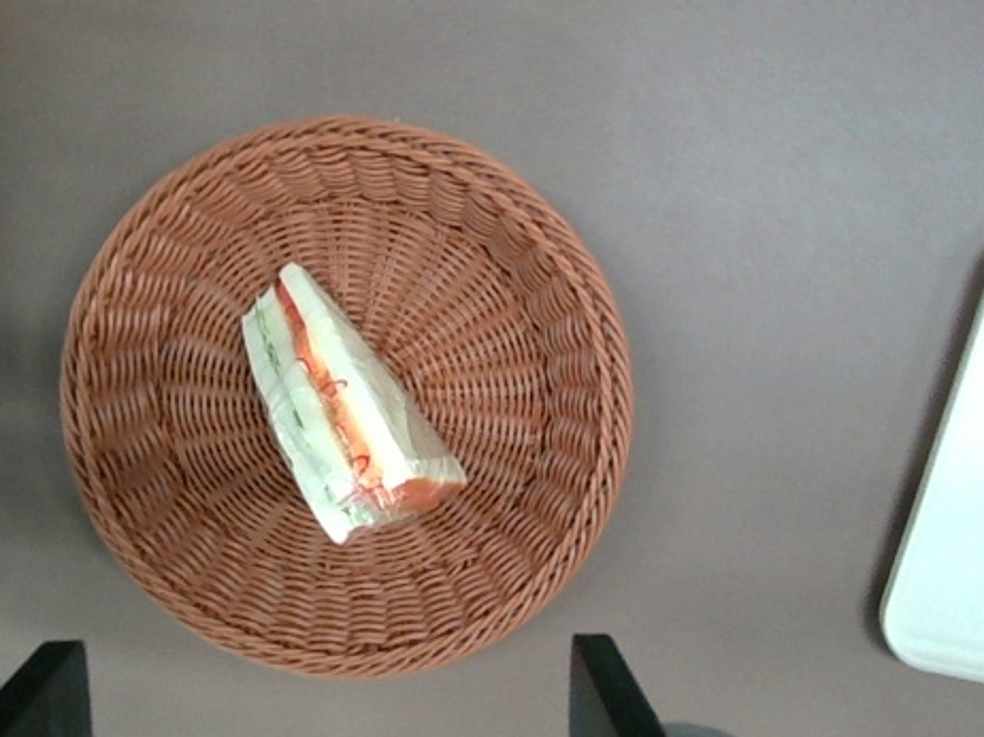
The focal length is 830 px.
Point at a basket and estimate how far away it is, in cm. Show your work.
Pixel: (537, 493)
Edge pixels: (60, 397), (631, 397)
Apparent size = 631 - 60 = 571 px
True size ≈ 29.0 cm
Depth = focal length * true size / apparent size = 830 * 29.0 / 571 = 42.2 cm
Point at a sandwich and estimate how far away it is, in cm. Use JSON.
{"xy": [343, 403], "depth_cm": 37.6}
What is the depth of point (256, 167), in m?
0.41
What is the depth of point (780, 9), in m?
0.43
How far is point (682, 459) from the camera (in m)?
0.48
